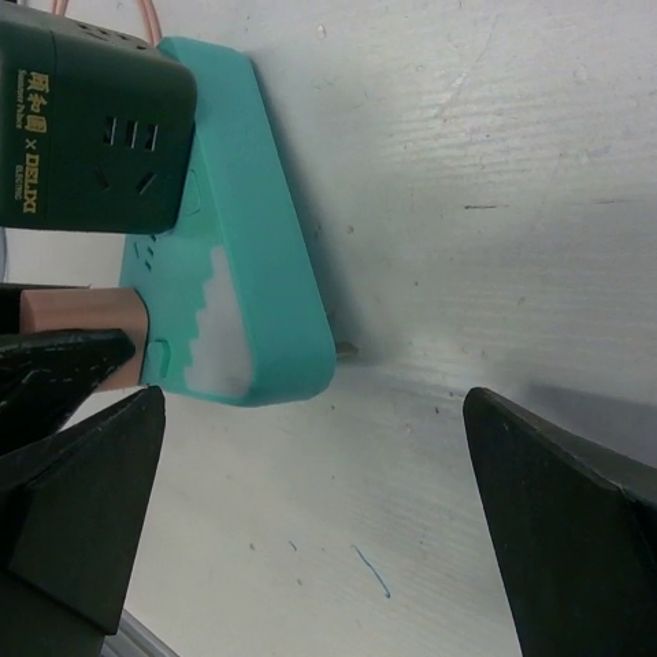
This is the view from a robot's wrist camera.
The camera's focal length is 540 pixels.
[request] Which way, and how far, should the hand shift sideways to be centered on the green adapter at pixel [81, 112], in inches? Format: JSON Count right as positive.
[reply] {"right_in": -2.5}
